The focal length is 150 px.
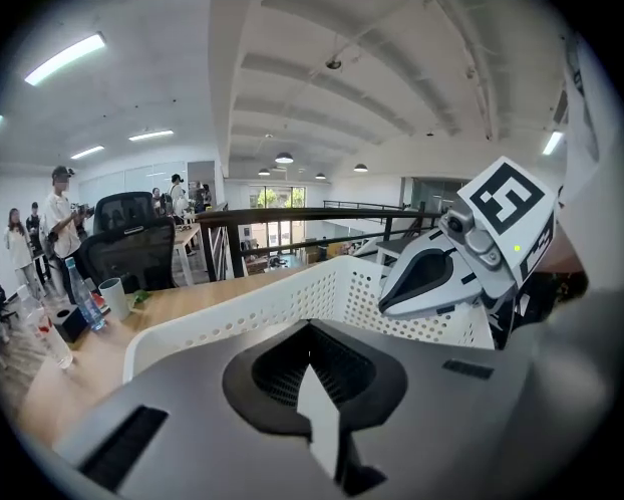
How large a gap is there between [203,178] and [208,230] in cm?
440.5

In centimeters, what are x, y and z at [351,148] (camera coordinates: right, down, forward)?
(171.1, -432.7, 563.0)

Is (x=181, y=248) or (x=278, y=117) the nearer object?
(x=181, y=248)

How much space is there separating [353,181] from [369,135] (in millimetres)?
2221

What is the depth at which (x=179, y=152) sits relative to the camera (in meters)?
2.938

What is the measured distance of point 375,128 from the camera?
161.16 inches

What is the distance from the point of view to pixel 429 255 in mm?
152

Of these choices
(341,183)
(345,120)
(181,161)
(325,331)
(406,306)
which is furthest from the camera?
(341,183)

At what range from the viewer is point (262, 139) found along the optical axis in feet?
14.146

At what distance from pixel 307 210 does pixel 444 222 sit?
874 mm

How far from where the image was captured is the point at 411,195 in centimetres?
577.7

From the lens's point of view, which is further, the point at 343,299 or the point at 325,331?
the point at 343,299

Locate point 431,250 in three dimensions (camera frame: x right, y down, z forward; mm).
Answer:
(135, 1, 147)

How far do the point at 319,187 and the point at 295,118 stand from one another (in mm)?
3504

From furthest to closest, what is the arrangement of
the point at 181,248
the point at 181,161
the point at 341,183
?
the point at 341,183 > the point at 181,161 > the point at 181,248

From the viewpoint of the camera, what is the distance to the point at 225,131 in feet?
5.732

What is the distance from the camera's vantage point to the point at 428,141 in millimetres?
3775

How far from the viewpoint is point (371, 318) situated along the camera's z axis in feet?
1.001

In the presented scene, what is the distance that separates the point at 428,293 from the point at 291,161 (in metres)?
4.516

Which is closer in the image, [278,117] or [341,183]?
[278,117]

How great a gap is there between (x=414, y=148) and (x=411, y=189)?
1.893 m

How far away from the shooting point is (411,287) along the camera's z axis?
0.541 ft

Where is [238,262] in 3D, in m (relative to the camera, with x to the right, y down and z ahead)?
(-0.420, 0.073, 0.812)
